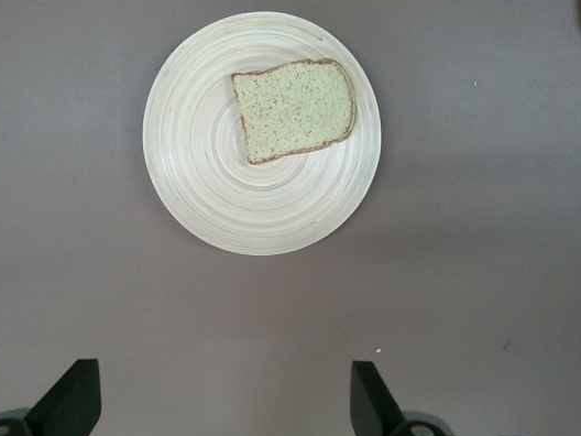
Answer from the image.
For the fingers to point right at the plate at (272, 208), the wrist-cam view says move up.
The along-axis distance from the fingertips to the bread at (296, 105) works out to 38.5 cm.
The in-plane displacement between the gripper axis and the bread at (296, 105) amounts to 6.5 cm right and 17.9 cm up.
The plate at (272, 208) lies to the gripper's right.
